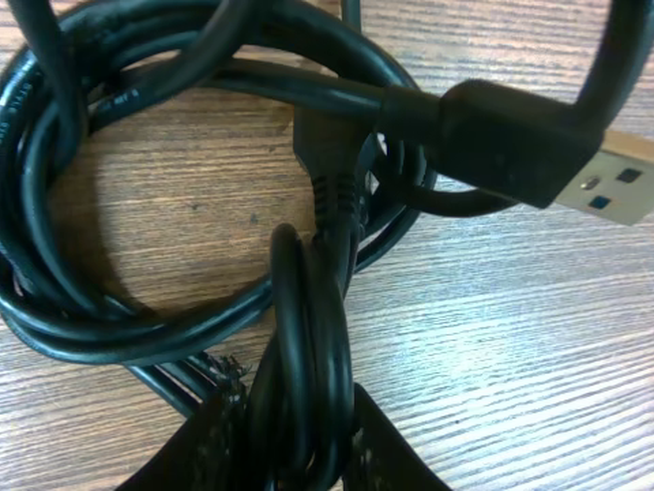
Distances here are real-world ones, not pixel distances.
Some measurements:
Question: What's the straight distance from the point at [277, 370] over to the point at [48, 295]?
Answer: ~7.2 centimetres

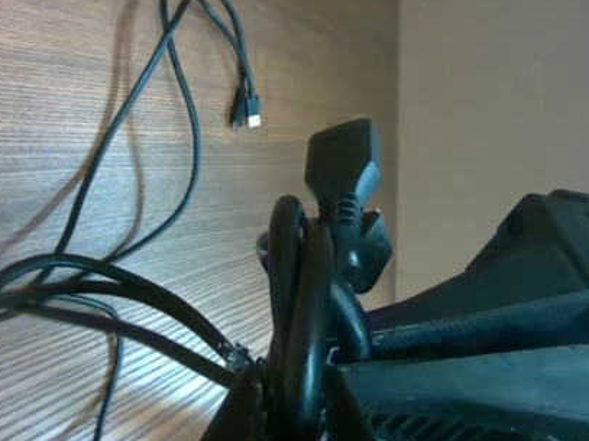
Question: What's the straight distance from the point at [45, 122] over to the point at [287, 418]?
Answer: ~29.2 centimetres

